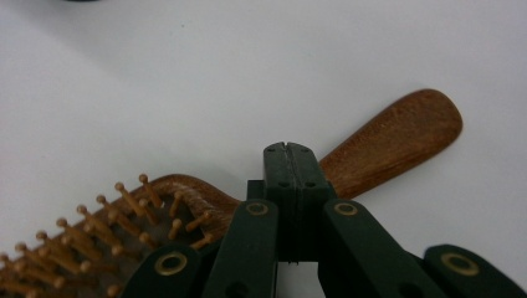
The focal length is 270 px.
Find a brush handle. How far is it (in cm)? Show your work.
Location: (415, 127)
Edges: (375, 117), (407, 169)
Span in pixels = sqrt((407 - 375)^2 + (169 - 117)^2) = 61 px
Real span ≈ 3.0 cm
Depth = focal length * real span / span in pixels = 270 * 3.0 / 61 = 13.3 cm
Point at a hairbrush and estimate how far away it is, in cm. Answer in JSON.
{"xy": [82, 263], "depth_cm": 11.6}
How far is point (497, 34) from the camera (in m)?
0.149
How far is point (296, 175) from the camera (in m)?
0.082
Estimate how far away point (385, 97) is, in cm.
14.1
